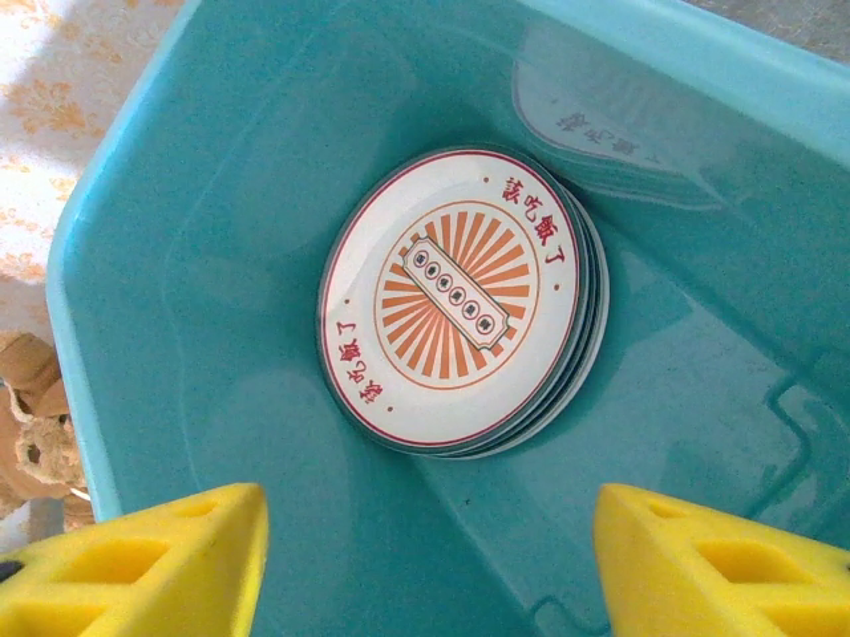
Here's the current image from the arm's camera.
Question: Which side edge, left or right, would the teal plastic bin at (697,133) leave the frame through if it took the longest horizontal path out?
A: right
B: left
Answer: B

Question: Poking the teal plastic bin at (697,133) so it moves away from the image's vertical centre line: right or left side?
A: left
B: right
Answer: A

